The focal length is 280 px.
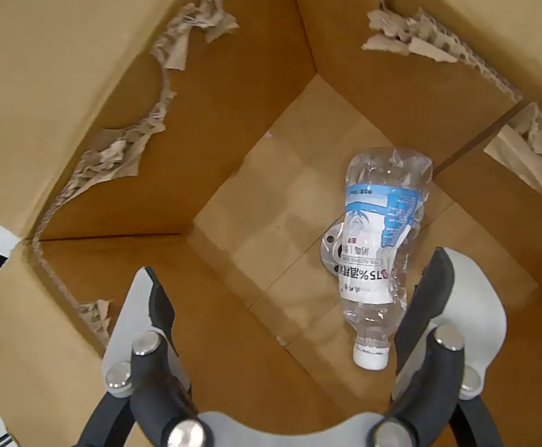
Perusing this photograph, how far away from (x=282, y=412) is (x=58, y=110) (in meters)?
0.26

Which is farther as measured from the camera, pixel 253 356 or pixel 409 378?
pixel 253 356

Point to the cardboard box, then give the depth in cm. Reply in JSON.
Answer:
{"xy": [114, 126], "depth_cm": 18.0}

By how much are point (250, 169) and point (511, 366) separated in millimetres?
284

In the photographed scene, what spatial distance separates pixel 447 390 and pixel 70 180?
0.22 m

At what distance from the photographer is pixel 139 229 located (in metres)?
0.27

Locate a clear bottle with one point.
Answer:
(379, 247)

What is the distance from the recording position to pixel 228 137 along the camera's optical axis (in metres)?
0.26

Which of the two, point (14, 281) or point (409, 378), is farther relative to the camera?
point (14, 281)

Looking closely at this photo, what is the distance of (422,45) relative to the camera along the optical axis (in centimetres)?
11.2

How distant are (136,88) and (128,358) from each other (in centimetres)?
15.1

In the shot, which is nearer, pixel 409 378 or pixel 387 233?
pixel 409 378

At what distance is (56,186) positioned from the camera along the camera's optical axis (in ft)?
0.59

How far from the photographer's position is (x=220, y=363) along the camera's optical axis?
8.59 inches

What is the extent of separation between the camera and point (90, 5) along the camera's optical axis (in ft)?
0.49

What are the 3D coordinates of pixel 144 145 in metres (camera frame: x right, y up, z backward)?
(-0.086, 0.052, -0.202)

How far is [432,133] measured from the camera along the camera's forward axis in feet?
0.60

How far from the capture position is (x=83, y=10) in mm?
151

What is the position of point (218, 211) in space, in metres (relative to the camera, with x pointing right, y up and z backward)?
(-0.058, 0.009, -0.314)
